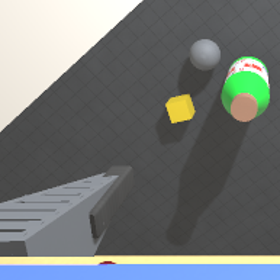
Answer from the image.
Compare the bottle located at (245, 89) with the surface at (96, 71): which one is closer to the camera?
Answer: the bottle located at (245, 89)
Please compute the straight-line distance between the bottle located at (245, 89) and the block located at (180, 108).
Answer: approximately 14.3 cm
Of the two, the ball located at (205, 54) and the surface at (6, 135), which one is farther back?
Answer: the surface at (6, 135)
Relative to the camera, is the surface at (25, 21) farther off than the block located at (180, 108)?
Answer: yes
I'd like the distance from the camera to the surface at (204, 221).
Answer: approximately 63.8 cm
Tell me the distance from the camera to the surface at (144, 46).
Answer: approximately 54.1 cm
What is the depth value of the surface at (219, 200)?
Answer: approximately 61.2 cm
